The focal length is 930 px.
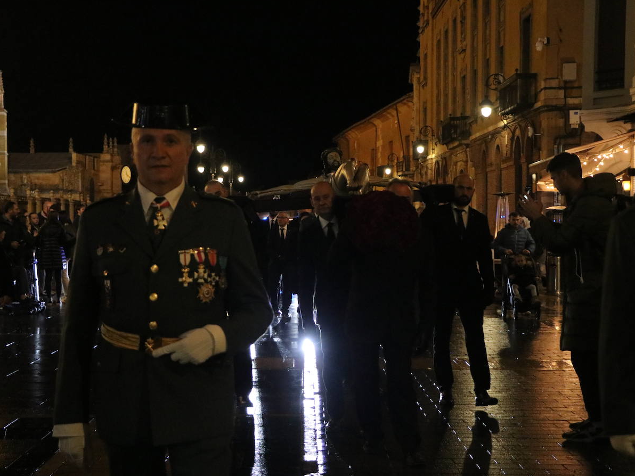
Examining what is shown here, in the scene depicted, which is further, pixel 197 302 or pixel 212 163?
pixel 212 163

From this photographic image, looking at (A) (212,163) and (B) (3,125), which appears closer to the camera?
(A) (212,163)

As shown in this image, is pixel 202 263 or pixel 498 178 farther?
pixel 498 178

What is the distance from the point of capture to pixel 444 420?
24.5ft

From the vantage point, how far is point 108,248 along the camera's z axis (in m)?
3.25

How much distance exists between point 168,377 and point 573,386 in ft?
22.0

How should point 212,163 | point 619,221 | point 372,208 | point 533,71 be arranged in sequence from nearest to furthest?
point 619,221
point 372,208
point 533,71
point 212,163

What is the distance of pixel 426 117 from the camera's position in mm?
49067

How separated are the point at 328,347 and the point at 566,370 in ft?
12.3

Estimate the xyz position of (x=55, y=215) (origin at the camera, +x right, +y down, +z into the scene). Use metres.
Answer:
(-5.27, -0.44, 18.70)

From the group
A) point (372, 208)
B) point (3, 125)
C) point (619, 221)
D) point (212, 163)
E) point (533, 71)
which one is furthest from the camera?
point (3, 125)

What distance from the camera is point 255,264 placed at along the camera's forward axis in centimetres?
348

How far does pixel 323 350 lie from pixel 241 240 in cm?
411

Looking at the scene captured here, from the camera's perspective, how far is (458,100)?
39944 mm

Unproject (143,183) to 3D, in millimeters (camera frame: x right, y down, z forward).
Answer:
(-629, -196, 3367)

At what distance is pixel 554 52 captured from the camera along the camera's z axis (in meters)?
25.8

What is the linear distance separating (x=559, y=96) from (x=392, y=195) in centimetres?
2066

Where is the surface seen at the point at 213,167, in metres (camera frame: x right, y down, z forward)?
(-4.12, -2.81, 37.02)

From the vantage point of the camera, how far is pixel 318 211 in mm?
7747

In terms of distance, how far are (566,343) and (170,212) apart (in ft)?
13.4

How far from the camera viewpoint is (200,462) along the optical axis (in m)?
3.21

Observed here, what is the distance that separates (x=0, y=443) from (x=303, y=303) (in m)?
2.94

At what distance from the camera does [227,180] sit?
189ft
